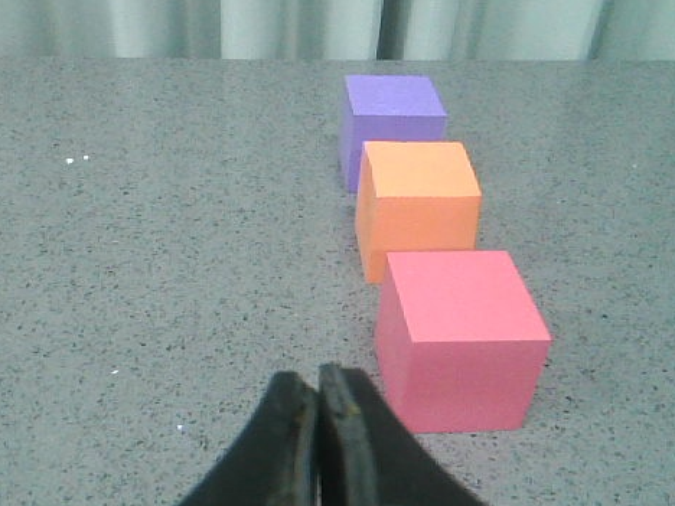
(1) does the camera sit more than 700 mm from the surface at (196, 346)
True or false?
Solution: false
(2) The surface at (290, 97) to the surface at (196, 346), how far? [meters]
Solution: 0.300 m
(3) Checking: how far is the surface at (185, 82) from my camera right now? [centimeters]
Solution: 60.6 cm
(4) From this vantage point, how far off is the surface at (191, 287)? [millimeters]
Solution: 398 mm
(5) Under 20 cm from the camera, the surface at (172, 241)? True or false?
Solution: false
